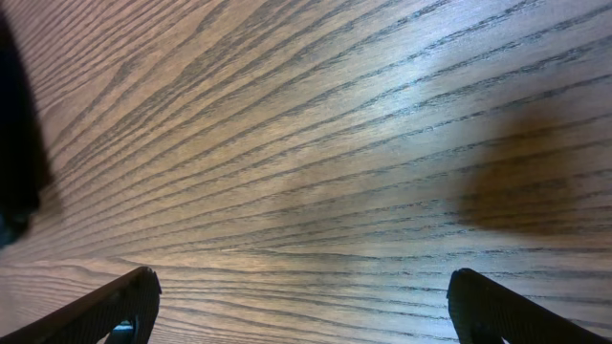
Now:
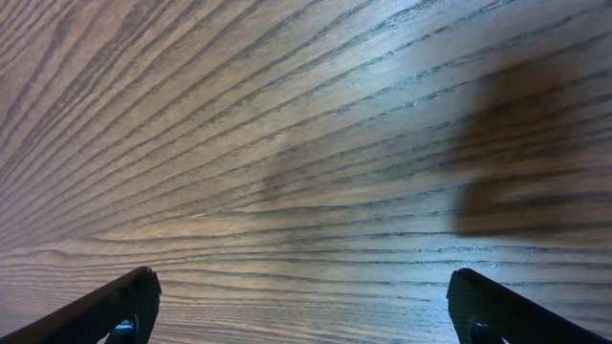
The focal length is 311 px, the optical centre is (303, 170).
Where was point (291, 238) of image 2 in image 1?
[319, 281]
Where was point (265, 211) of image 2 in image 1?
[297, 254]
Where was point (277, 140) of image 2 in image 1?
[316, 191]
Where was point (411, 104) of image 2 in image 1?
[446, 173]
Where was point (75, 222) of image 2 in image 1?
[104, 242]
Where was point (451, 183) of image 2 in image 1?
[481, 248]
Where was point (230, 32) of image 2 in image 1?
[283, 92]
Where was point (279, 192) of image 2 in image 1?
[313, 238]
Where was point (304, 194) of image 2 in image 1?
[337, 242]
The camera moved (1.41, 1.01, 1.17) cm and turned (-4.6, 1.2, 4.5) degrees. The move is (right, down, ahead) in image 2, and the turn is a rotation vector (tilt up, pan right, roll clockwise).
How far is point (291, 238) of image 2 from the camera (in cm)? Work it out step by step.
In image 1: (319, 281)
Lens distortion: small
Without the rotation = (319, 281) rotated by (4.6, -1.2, -4.5) degrees = (320, 252)
Parallax in x = 320 - 291 = 29 px
Pixels from centre = 320 - 303 = 17 px
Depth = (focal length · move right - pixels from centre · move ahead) / parallax = (311 · 1.41 - 17 · 1.17) / 29 = (438.51 - 19.89) / 29 = 418.62 / 29 = 14.4 cm
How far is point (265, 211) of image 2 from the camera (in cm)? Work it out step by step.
In image 1: (297, 254)
Lens distortion: small
Without the rotation = (297, 254) rotated by (4.6, -1.2, -4.5) degrees = (296, 228)
Parallax in x = 296 - 265 = 31 px
Pixels from centre = 296 - 303 = -7 px
Depth = (focal length · move right - pixels from centre · move ahead) / parallax = (311 · 1.41 - (-7) · 1.17) / 31 = (438.51 - (-8.19)) / 31 = 446.7 / 31 = 14.4 cm
